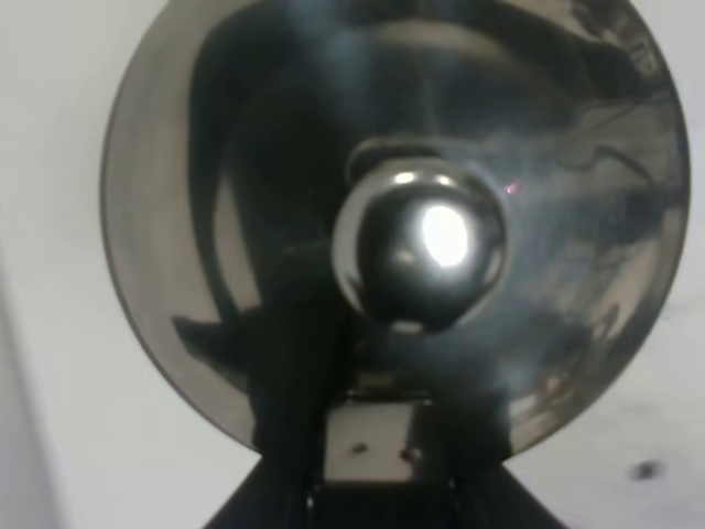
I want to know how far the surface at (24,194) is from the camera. 40.4 cm.
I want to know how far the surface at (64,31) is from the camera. 36.0 cm.
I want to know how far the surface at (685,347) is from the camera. 26.7 cm.
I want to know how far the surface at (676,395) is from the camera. 27.3 cm.
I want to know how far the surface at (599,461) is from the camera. 29.3 cm.
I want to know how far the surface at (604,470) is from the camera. 29.4 cm.
